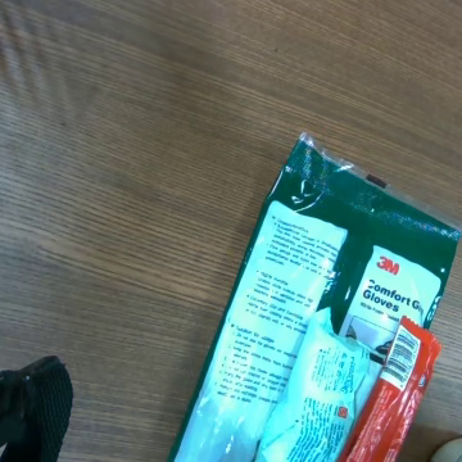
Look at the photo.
What is the two-direction offset between the gripper axis and the red tube pack at [388, 412]? Report lengths in centimetres. right: 5.2 cm and down: 10.8 cm
From the fingertips, how far forward (along the gripper axis) is the red tube pack at [388, 412]? Report lengths in centimetres. 8.3 cm
